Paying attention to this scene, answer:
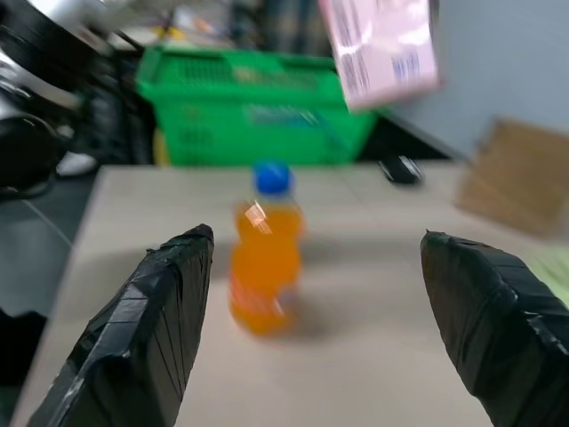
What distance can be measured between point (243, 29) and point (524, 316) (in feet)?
3.527

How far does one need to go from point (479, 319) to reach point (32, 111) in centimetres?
31.0

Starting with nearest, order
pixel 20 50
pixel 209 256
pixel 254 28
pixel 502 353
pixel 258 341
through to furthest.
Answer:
1. pixel 502 353
2. pixel 209 256
3. pixel 20 50
4. pixel 258 341
5. pixel 254 28

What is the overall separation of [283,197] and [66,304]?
0.241 meters

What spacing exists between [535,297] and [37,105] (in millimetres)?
318

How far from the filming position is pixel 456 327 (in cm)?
8.0

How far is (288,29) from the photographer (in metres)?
0.952

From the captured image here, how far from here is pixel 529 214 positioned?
48.3cm

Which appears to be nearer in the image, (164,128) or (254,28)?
(164,128)

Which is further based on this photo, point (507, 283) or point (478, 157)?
point (478, 157)

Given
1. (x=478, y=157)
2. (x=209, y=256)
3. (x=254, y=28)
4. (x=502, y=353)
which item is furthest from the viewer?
(x=254, y=28)

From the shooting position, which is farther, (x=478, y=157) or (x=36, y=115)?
(x=478, y=157)

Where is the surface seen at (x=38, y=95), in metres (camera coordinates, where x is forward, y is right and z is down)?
(0.258, -0.181, -0.089)

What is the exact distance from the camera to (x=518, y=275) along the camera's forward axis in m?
0.068

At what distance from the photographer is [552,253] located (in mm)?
471

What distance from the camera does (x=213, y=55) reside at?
74.8cm

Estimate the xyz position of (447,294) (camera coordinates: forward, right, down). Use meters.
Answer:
(0.086, 0.041, 0.020)

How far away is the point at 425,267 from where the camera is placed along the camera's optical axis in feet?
0.334

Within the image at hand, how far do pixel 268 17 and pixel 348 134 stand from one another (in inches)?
21.67

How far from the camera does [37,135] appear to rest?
259 millimetres

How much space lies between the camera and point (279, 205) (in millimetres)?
262

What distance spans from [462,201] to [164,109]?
1.582 ft

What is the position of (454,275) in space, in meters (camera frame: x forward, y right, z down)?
(0.082, 0.042, 0.014)
